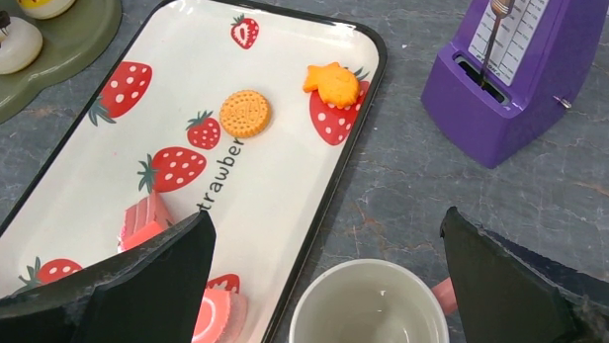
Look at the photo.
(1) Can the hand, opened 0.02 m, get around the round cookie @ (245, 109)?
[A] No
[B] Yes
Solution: A
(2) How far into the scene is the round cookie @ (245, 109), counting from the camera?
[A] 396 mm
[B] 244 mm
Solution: A
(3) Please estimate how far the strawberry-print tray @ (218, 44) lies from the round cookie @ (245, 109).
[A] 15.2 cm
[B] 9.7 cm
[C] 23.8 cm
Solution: B
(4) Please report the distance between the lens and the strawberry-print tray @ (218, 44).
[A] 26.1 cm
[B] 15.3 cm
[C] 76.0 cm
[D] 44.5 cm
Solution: D
